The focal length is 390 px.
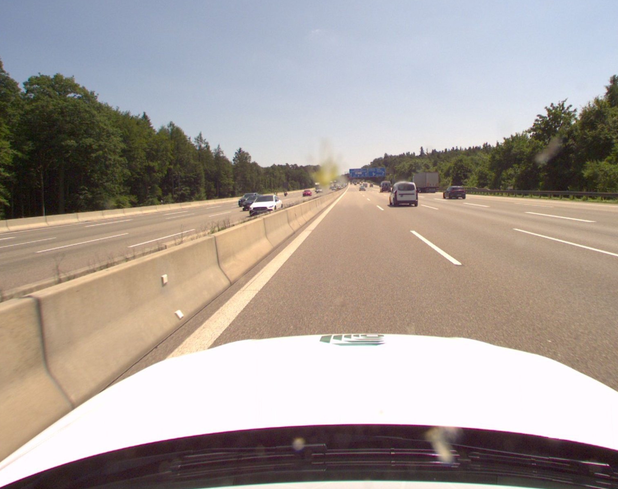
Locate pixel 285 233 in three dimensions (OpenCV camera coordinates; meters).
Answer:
(-0.63, -0.35, 12.06)

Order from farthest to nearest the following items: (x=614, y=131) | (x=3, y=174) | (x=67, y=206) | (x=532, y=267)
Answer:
(x=67, y=206), (x=3, y=174), (x=614, y=131), (x=532, y=267)

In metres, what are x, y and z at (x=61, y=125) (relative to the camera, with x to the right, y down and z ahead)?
(-37.20, -18.13, 61.90)

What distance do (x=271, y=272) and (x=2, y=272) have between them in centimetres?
820

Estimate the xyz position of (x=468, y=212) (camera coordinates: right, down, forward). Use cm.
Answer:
(882, -168, 2078)

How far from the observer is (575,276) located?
617 cm

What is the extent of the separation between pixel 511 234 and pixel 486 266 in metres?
5.15

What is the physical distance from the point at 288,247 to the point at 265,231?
80 cm

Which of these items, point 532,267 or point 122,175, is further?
point 122,175

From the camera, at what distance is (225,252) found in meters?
6.88

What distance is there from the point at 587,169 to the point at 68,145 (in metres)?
68.5

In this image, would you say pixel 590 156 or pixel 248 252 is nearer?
pixel 248 252

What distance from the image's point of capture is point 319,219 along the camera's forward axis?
1870 cm

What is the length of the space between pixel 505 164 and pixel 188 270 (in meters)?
66.6

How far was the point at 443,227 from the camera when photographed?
1412 centimetres

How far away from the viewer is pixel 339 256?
8877mm

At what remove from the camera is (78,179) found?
80.9 metres

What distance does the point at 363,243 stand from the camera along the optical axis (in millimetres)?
10624

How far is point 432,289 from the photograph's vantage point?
5735mm

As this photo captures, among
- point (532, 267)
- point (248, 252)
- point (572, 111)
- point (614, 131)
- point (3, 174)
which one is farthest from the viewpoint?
point (3, 174)

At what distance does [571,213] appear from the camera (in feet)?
61.5

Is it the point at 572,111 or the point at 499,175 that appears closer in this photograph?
the point at 572,111

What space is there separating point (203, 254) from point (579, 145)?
4928 centimetres
